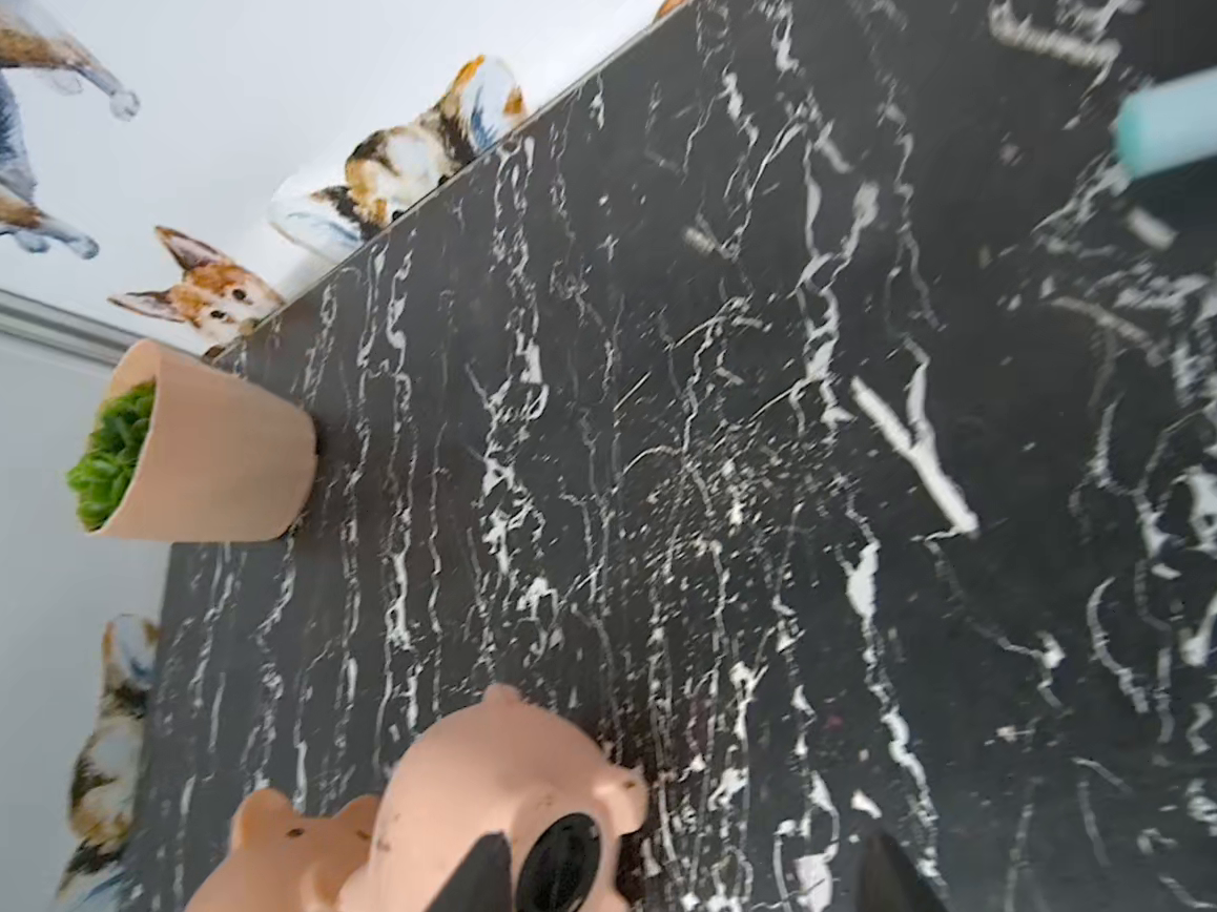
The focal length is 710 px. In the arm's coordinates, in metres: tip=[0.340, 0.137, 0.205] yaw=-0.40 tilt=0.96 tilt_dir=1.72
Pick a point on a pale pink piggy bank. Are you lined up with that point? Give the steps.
Pale pink piggy bank: at (500, 766)
Going straight down, the gripper lands at: (1024, 773)
Gap right in the picture ≈ -0.173 m
Gap up in the picture ≈ -0.002 m
Picture right, in the arm's axes = (cos(yaw), sin(yaw)) = (cos(-0.40), sin(-0.40)) = (0.921, -0.389)
Picture up, in the arm's axes = (-sin(yaw), cos(yaw)) = (0.389, 0.921)
Move = gap right × picture right + gap up × picture up = -0.173 × (0.921, -0.389) + (-0.002) × (0.389, 0.921) = (-0.160, 0.065) m
Target = tip + move = (0.340, 0.137) + (-0.160, 0.065) = (0.180, 0.202) m
Length of the move = √((-0.160)² + 0.065²) = 0.173 m
Lined up (within 0.02 m)? 0.173 ≥ 0.02, so no
